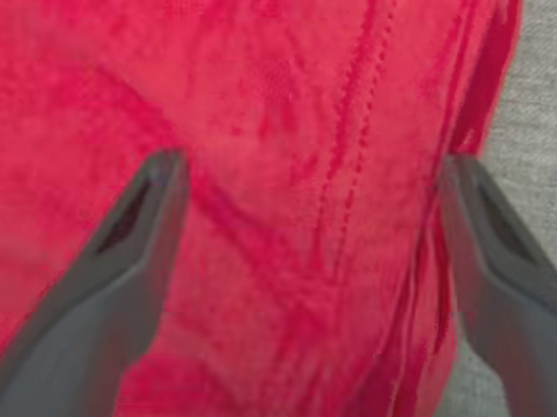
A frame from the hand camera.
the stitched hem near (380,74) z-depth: 11 cm.
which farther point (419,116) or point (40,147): Point (40,147).
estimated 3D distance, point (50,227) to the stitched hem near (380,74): 8 cm.
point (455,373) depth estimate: 13 cm.
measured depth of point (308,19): 11 cm.
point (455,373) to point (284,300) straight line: 4 cm.
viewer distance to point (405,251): 12 cm.
